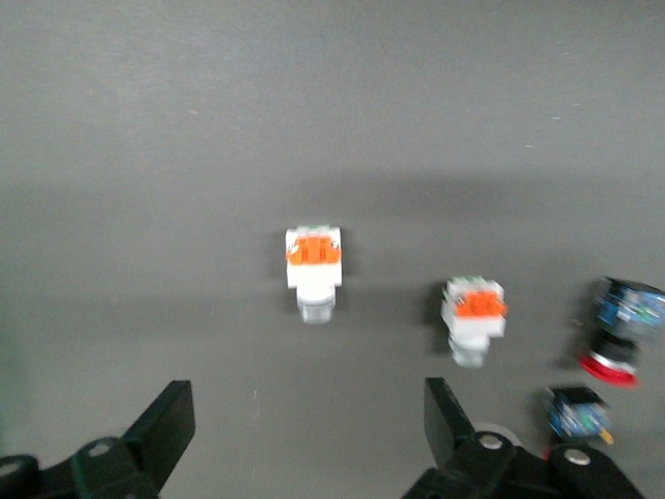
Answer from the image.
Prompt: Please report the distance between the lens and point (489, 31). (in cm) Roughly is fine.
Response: 25

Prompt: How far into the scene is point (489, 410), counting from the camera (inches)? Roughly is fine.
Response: 14

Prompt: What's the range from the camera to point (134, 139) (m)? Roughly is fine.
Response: 0.26

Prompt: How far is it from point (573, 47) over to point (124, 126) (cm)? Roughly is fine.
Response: 30

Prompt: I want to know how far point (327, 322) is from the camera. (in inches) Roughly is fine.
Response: 12

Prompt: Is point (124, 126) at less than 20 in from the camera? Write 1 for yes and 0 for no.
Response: 1

